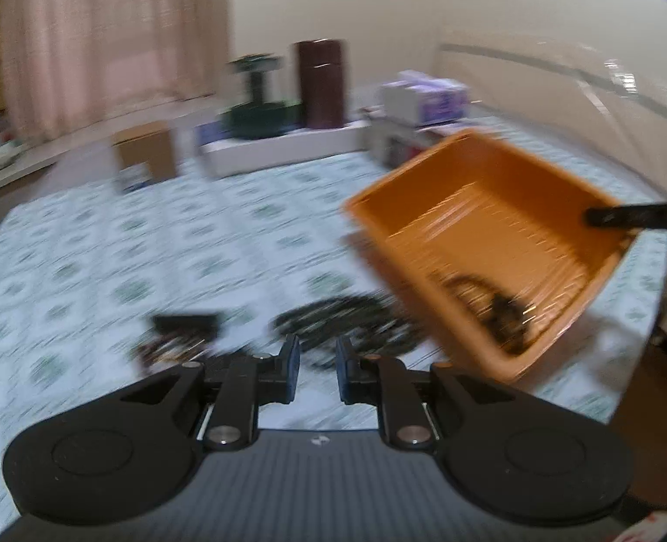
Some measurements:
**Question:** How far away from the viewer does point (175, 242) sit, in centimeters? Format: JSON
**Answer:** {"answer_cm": 38.3}

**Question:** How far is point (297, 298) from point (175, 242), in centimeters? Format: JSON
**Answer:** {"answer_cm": 19.3}

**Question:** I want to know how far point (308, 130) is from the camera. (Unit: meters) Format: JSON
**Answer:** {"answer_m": 0.634}

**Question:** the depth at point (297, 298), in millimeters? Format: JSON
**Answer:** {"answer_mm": 313}

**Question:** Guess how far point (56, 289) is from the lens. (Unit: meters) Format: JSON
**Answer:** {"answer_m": 0.295}

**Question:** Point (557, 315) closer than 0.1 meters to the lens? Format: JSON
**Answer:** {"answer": false}

